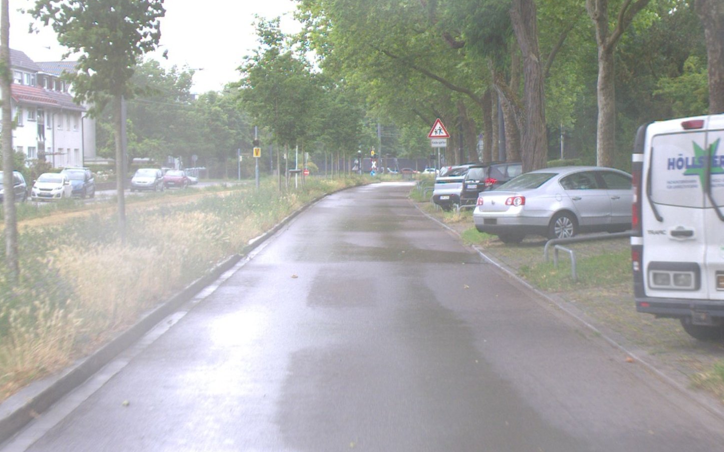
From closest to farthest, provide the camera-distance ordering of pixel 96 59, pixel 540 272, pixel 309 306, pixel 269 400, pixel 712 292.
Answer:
pixel 269 400, pixel 712 292, pixel 309 306, pixel 96 59, pixel 540 272

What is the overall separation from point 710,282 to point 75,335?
16.8 feet

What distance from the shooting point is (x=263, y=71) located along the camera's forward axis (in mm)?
65418

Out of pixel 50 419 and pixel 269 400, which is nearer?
pixel 50 419

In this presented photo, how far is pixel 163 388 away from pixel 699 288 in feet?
15.2

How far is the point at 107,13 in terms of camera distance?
2129cm

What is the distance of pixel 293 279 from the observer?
2329 cm

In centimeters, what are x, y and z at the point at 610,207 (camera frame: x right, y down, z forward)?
(478, -34, 3308)

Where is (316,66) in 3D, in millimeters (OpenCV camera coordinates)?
(-1902, -6680, 72073)

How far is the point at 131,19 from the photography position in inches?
839

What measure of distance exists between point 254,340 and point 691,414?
5129mm

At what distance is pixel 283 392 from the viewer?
468 inches

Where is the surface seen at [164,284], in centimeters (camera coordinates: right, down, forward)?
(-206, 61, 1787)

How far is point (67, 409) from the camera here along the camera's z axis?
10795 millimetres

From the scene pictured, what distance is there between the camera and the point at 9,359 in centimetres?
1158

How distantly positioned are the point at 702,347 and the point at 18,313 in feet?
19.0

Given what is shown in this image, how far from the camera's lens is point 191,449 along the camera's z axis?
932 centimetres

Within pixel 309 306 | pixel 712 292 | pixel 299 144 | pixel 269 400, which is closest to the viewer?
pixel 269 400

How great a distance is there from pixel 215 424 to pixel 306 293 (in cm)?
1014

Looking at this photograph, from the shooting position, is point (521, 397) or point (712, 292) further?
point (712, 292)

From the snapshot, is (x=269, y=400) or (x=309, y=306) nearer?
(x=269, y=400)

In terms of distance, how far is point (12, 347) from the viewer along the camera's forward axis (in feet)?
39.8

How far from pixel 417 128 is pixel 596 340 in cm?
4824
